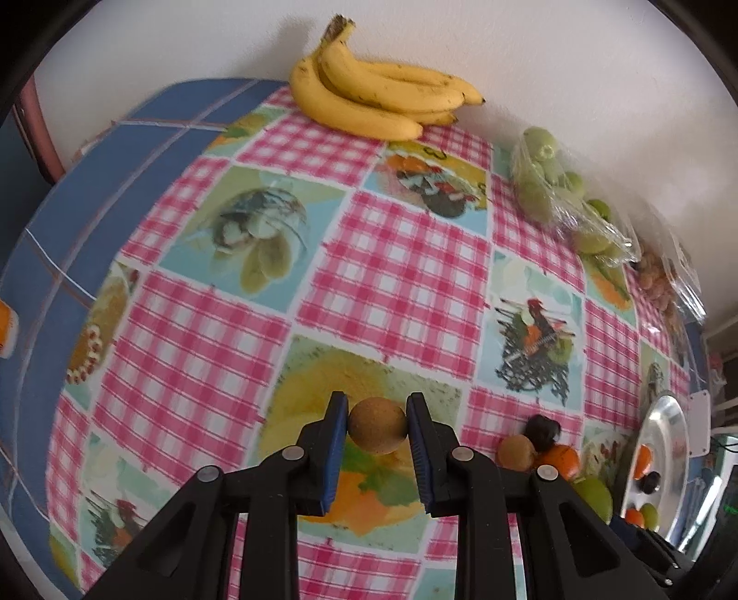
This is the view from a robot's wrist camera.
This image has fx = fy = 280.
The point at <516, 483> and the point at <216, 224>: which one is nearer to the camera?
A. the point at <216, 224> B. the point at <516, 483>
B
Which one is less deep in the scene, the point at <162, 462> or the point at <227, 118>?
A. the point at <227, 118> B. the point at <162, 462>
B
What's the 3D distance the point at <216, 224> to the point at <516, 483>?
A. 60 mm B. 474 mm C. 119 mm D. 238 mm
D
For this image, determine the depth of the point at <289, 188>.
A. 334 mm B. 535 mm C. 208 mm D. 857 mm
C
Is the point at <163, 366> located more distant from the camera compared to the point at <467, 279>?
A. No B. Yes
A
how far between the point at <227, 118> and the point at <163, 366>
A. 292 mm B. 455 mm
A
